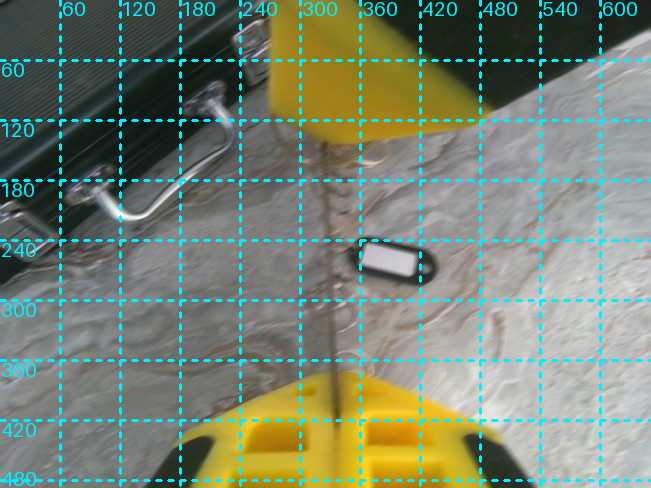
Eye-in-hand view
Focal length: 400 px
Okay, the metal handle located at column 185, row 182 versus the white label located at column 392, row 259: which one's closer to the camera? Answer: Closer: the white label
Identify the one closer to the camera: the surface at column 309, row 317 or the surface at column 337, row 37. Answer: I'd say the surface at column 337, row 37.
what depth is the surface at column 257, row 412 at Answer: It's about 72 millimeters away.
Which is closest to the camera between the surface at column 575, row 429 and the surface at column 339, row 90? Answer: I'd say the surface at column 339, row 90.
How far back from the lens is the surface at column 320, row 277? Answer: About 228 millimeters.
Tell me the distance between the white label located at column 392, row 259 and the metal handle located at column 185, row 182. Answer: roughly 150 millimeters
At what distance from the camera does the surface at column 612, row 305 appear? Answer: Roughly 193 millimeters from the viewpoint.
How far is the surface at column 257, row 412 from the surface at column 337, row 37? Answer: approx 62 millimeters
